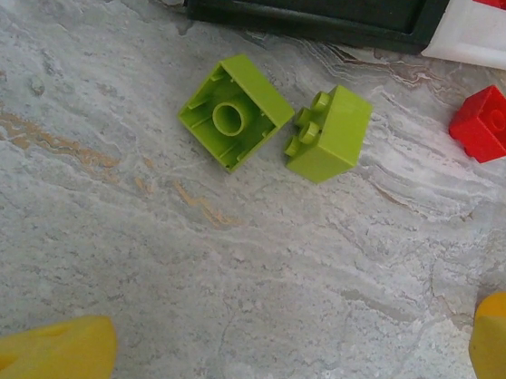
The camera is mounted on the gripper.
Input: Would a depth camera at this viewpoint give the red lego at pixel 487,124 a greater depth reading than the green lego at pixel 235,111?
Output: yes
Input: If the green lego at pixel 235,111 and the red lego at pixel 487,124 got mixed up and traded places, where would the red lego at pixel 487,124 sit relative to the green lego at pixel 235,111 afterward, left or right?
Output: left
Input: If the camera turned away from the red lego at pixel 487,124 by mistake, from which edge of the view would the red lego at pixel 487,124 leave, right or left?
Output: right
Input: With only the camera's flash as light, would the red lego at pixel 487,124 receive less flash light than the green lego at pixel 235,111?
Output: yes
